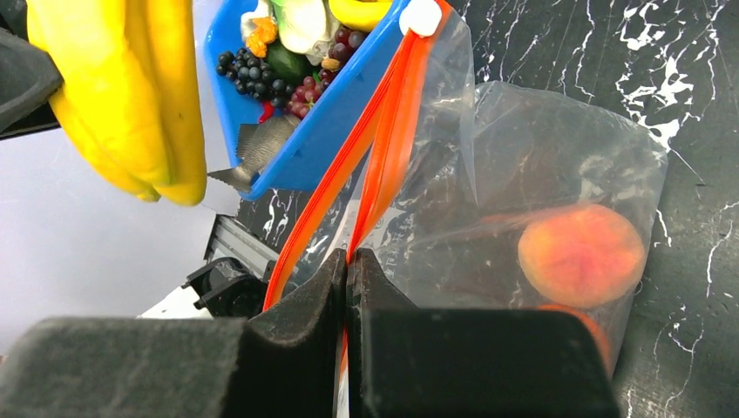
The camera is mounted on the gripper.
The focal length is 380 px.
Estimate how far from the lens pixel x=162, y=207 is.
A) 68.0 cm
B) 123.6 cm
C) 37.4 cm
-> A)
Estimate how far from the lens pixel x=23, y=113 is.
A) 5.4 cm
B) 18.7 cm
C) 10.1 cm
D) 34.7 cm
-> B)
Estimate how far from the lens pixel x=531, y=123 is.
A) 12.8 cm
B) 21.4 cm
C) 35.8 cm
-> C)
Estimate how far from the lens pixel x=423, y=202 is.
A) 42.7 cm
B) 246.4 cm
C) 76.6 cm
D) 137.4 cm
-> A)
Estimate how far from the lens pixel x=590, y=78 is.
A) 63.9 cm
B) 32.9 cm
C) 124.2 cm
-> B)
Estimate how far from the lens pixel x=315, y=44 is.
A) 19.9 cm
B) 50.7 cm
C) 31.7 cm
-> B)
